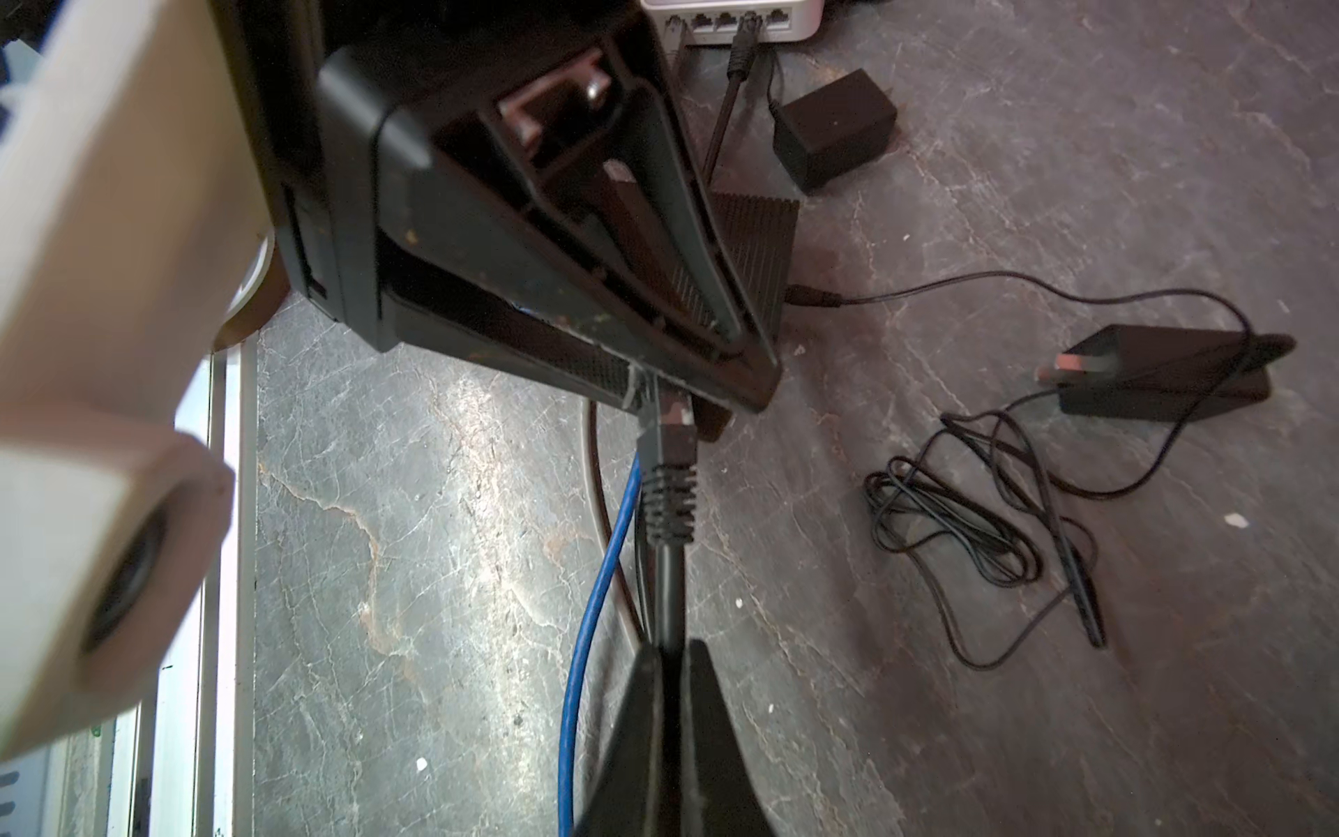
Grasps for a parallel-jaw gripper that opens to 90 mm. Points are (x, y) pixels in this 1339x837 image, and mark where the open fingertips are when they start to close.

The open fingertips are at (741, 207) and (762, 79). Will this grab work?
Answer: No

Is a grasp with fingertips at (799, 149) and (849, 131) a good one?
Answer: No

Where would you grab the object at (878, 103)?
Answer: [[752, 181], [909, 119]]

